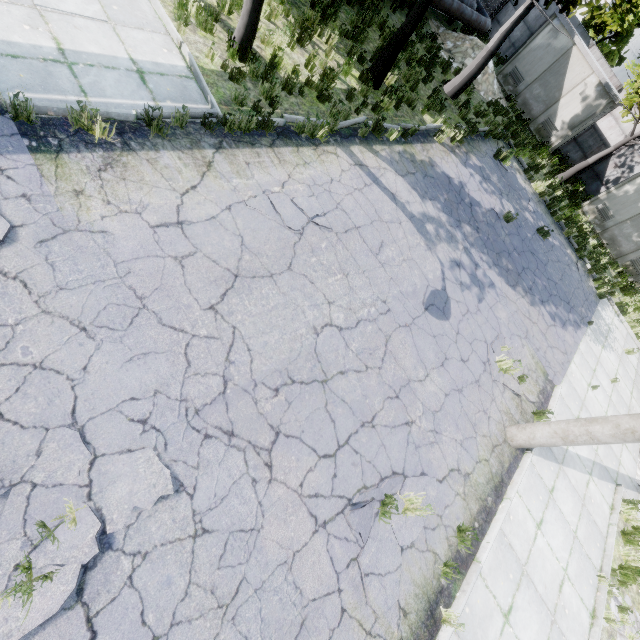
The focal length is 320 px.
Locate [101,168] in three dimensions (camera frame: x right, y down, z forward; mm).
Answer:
(-3038, -2106, 4449)

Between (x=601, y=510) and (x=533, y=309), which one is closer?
(x=601, y=510)

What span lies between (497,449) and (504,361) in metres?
2.13

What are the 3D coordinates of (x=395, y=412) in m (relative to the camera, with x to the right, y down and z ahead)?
(1.34, 1.64, 5.68)

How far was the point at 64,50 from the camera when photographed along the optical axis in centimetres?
480

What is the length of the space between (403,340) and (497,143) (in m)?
13.0

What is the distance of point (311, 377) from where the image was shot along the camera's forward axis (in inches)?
198

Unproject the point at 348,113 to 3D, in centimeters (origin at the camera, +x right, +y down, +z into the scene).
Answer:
(73, -528, 818)

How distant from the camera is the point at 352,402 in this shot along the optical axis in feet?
17.3

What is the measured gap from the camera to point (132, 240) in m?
4.32

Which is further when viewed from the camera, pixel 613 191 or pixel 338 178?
pixel 613 191

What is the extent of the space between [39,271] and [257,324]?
2628mm

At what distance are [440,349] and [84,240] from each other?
653cm

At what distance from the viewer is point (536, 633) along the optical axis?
18.3 ft

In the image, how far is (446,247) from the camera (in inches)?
342

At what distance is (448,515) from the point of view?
5.48m

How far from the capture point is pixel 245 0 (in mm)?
6148

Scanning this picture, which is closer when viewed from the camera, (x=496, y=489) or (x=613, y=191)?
(x=496, y=489)

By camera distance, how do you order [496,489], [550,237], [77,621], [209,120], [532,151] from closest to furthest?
[77,621] → [209,120] → [496,489] → [550,237] → [532,151]

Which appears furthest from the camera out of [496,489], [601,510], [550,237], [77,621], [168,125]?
[550,237]

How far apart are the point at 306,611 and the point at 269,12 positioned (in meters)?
11.8

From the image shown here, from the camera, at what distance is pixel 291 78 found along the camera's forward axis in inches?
280

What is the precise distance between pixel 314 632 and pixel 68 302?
484cm
